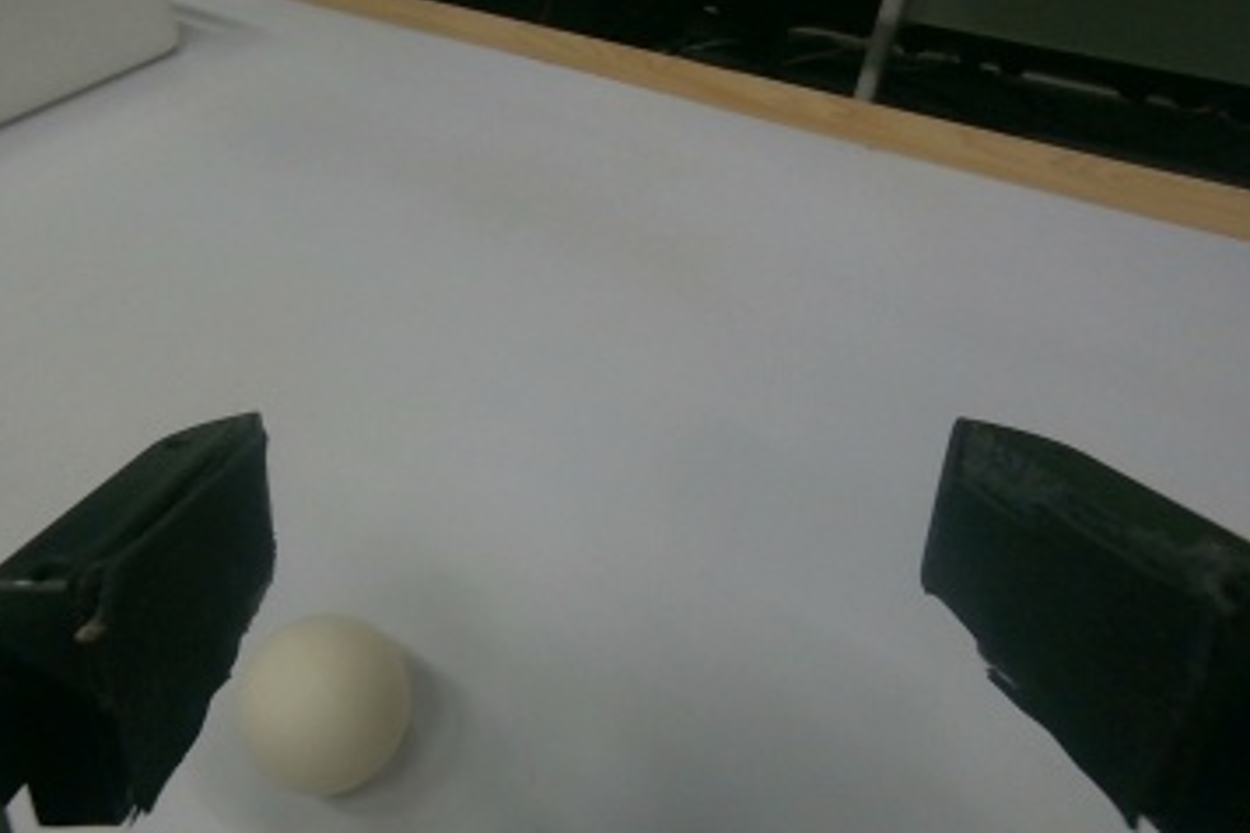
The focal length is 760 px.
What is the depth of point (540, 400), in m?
0.282
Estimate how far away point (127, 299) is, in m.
0.323
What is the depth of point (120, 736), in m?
0.063
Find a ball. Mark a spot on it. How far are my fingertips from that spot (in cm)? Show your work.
Where the fingertips would meet: pixel (580, 456), depth ≈ 11.2 cm
Ball: pixel (323, 705), depth ≈ 16.8 cm
Ahead = object depth - fingertip depth = 16.8 - 11.2 = 5.6 cm
Right of the fingertips ≈ -5.2 cm
Down from the fingertips ≈ 5.8 cm
Straight-line distance = √(ahead² + right² + down²) = √(5.6² + (-5.2)² + 5.8²) = 9.6 cm
